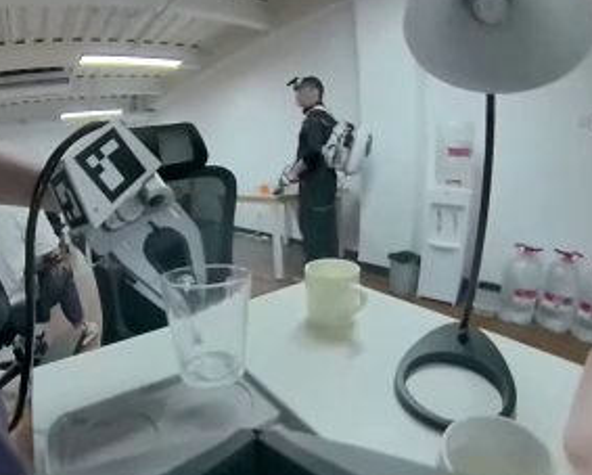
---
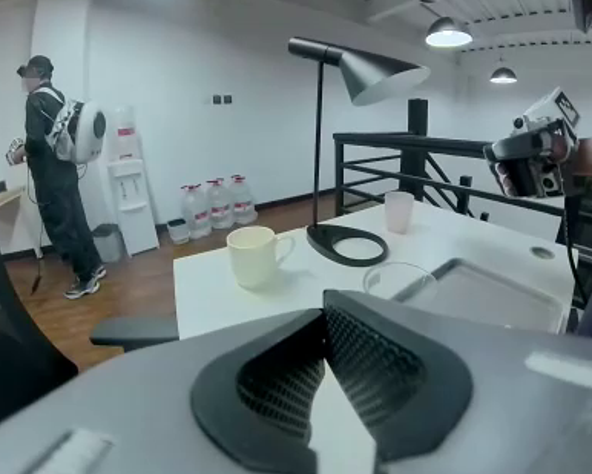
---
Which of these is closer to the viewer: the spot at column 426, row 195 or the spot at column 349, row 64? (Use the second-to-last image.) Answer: the spot at column 426, row 195
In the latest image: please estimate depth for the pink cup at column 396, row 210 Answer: 0.56 metres
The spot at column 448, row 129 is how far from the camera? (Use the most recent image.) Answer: 3.75 metres
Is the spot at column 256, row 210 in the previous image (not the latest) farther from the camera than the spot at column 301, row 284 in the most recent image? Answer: yes
